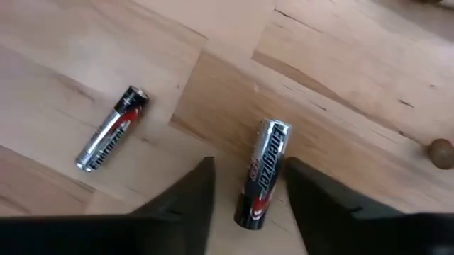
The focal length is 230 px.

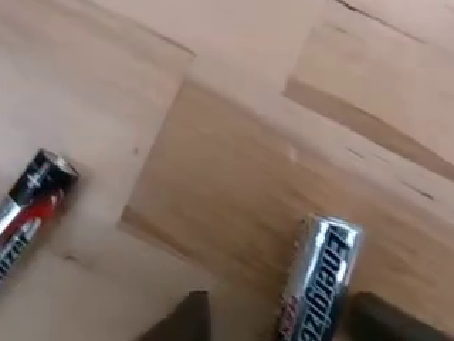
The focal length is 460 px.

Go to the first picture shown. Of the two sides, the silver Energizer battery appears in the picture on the left.
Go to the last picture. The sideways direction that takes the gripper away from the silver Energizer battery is right.
